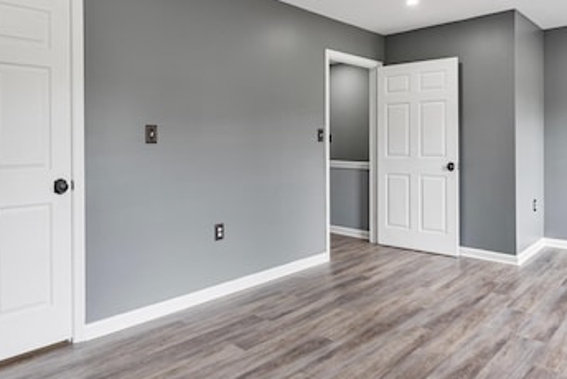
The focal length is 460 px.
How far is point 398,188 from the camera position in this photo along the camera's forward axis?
16.6ft

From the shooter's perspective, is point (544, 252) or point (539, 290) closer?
point (539, 290)

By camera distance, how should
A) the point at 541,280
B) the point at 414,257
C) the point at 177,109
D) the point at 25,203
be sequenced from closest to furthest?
the point at 25,203
the point at 177,109
the point at 541,280
the point at 414,257

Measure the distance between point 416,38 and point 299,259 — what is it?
2.72 meters

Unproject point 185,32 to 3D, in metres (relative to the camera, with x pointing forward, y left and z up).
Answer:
(3.22, 0.69, 1.13)

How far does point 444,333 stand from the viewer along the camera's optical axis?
287cm

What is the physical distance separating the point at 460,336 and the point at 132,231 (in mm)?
2161

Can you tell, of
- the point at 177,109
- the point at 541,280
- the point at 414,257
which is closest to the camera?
the point at 177,109

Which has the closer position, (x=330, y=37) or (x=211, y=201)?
(x=211, y=201)

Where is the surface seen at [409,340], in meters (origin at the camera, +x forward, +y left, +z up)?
(2.79, -0.76, -0.90)

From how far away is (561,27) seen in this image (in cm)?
478

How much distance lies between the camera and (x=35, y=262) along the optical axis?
8.58ft

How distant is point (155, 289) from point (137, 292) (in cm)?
13

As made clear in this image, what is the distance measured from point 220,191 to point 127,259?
0.86 meters

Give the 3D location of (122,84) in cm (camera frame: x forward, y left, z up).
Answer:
(290, 102, 67)

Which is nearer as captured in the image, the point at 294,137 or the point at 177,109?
the point at 177,109

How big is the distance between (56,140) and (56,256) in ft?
2.17

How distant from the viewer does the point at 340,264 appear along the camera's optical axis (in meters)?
4.49

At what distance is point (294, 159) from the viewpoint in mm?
4153

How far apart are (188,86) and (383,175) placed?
2.67m

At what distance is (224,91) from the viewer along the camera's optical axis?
3.51 m

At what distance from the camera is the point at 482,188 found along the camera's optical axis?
177 inches

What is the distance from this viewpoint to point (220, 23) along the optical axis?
3454 millimetres
